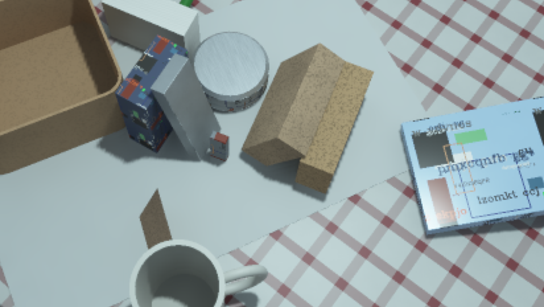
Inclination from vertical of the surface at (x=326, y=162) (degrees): 89
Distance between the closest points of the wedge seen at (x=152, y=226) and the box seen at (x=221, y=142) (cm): 7.6
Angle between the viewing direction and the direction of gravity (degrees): 22
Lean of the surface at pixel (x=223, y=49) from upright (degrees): 90
